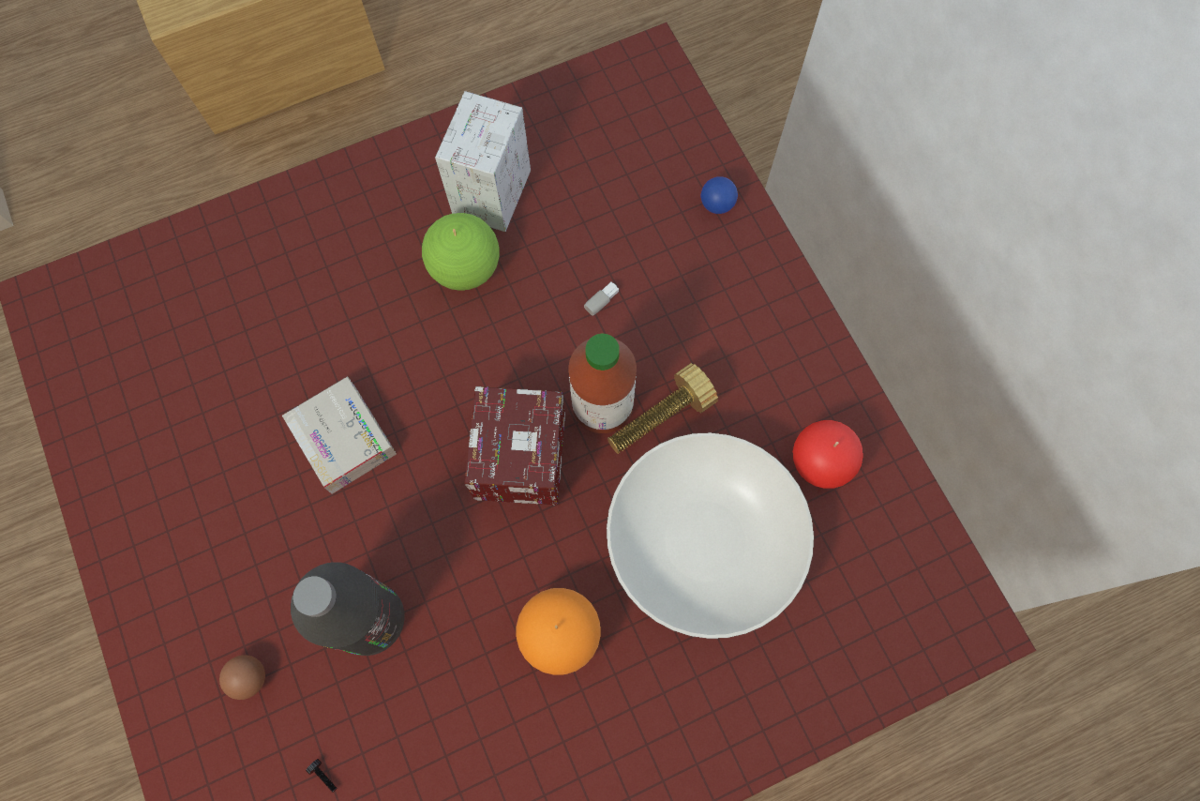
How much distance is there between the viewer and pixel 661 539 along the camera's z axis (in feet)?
3.08

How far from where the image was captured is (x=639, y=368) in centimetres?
100.1

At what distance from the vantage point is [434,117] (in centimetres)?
109.8

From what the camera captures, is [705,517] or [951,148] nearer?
[705,517]

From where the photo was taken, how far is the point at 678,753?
34.75 inches

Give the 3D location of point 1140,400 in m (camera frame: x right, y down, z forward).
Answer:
(0.565, 0.000, 0.998)

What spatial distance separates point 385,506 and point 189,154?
1.33 m

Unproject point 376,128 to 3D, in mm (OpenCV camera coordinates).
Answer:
(-463, -562, 1974)

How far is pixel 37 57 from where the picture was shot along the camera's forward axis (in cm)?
203.3

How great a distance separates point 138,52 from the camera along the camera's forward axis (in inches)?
80.17

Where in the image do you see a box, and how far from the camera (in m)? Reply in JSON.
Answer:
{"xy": [338, 435], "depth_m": 0.949}

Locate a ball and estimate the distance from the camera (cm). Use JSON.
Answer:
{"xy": [242, 677], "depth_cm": 86.8}

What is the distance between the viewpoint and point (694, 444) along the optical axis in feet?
3.07

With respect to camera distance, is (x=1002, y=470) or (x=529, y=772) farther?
(x=1002, y=470)

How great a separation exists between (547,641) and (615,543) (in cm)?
11.5

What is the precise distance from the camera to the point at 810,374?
998mm

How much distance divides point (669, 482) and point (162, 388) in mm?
537

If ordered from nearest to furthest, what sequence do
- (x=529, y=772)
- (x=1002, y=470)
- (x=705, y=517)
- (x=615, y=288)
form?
(x=529, y=772) < (x=705, y=517) < (x=615, y=288) < (x=1002, y=470)

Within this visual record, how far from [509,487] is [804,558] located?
285 mm
